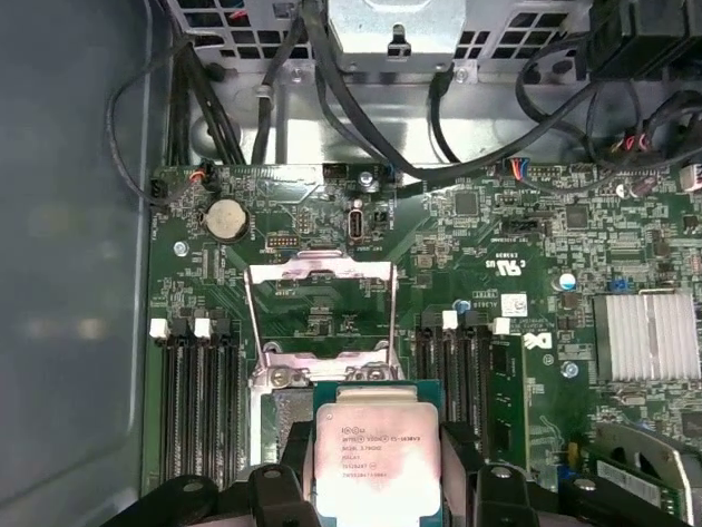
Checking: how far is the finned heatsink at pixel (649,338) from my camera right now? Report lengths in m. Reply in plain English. The distance from the camera to the finned heatsink at pixel (649,338) is 0.212 metres.
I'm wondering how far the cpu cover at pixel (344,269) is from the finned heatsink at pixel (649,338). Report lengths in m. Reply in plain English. The real-world distance between the finned heatsink at pixel (649,338) and the cpu cover at pixel (344,269) is approximately 0.152 metres.
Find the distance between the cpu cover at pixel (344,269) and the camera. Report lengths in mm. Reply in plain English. From where the picture was taken, the cpu cover at pixel (344,269) is about 223 millimetres away.
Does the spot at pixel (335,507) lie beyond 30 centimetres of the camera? no
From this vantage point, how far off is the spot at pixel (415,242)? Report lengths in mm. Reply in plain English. Seen from the camera, the spot at pixel (415,242) lies at a depth of 228 millimetres.
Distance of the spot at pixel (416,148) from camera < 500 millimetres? yes
